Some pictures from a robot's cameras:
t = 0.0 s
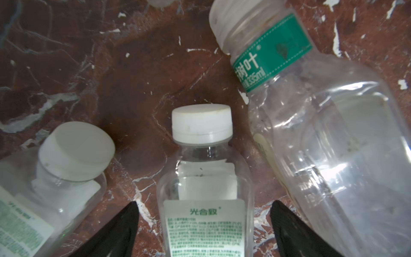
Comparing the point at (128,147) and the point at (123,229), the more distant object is the point at (128,147).
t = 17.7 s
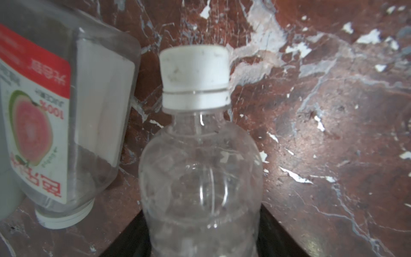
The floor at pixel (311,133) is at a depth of 0.091 metres.
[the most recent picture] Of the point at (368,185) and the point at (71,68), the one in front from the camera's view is the point at (71,68).
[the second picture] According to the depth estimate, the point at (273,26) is 0.080 metres from the camera.
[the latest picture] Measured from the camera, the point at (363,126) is 0.083 metres away.
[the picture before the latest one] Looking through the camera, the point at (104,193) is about 0.143 metres away.
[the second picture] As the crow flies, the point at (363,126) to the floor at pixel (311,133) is 0.026 metres.
